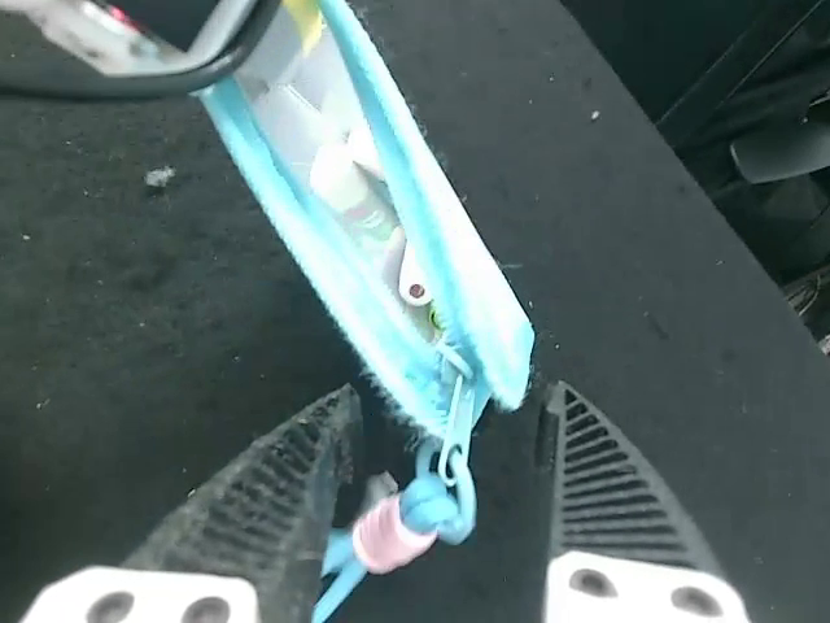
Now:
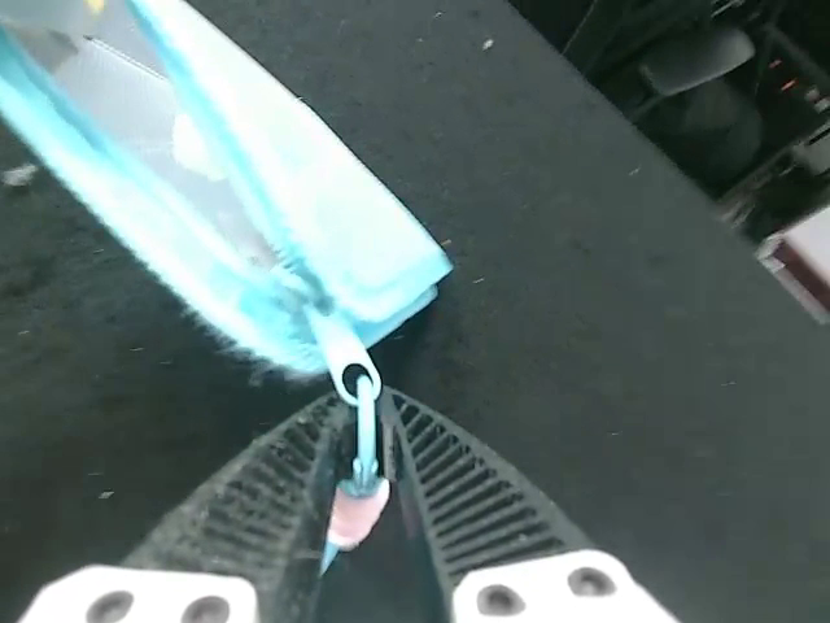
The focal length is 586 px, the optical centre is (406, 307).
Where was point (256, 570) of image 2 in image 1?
on the gripper
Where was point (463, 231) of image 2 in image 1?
[546, 294]
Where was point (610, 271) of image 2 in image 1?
[682, 358]
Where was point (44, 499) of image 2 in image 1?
[133, 485]
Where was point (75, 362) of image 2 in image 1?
[180, 360]
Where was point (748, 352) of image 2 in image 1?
[807, 463]
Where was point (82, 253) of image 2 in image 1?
[201, 259]
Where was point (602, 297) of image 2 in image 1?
[671, 382]
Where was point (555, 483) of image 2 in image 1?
hidden
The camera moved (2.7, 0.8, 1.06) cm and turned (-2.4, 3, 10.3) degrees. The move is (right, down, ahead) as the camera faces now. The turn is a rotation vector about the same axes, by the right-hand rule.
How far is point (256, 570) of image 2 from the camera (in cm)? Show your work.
Same point in image 1: it moves with the camera, so can't triangulate
Estimated depth ≈ 8.0 cm
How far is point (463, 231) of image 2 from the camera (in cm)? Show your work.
Same point in image 1: (546, 294)
Lens distortion: small
With the camera's turn undone = (546, 294) rotated by (2.4, -3, -10.3) degrees = (508, 248)
Parallax in x = 508 - 463 = 45 px
Pixels from centre = 508 - 406 = 102 px
Depth = (focal length * move right - pixels from centre * move ahead) / parallax = (586 * 2.7 - 102 * 1.06) / 45 = (1582.2 - 108.12) / 45 = 1474.08 / 45 = 32.8 cm
